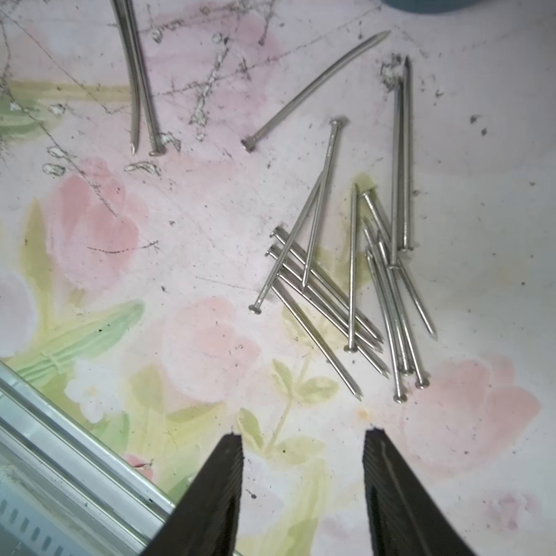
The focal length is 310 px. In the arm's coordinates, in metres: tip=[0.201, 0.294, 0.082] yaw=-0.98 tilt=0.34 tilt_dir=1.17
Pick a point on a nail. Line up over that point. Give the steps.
Nail: pixel (293, 307)
Spot straight below the gripper: (327, 351)
Gap right in the picture ~ -0.018 m
Gap up in the picture ~ 0.022 m
Picture right, in the arm's axes = (cos(yaw), sin(yaw)) = (cos(-0.98), sin(-0.98)) = (0.557, -0.830)
Picture up, in the arm's axes = (-sin(yaw), cos(yaw)) = (0.830, 0.557)
Move = gap right * picture right + gap up * picture up = -0.018 * (0.557, -0.830) + 0.022 * (0.830, 0.557) = (0.008, 0.027) m
Goal = tip + move = (0.201, 0.294) + (0.008, 0.027) = (0.209, 0.321) m
Length of the move = sqrt(0.008**2 + 0.027**2) = 0.028 m
Lined up to begin with (within 0.02 m)? 0.028 >= 0.02, so no
